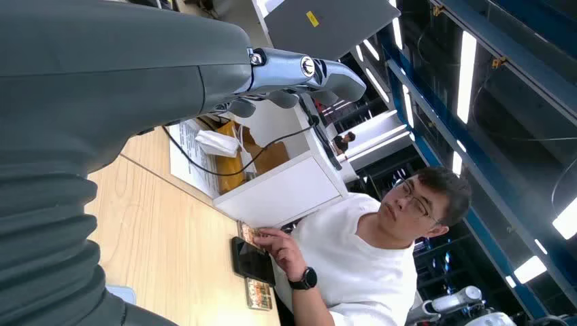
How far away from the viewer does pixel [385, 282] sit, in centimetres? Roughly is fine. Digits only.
72
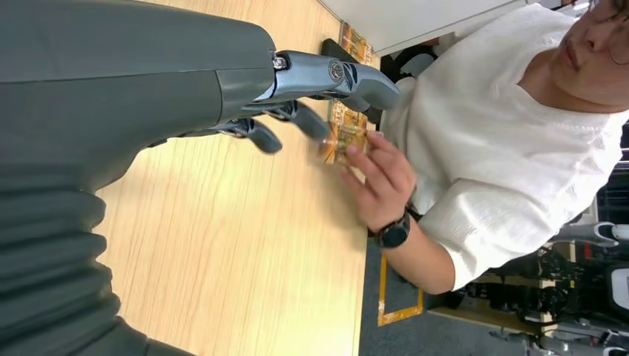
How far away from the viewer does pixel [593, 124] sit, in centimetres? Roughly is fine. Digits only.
47
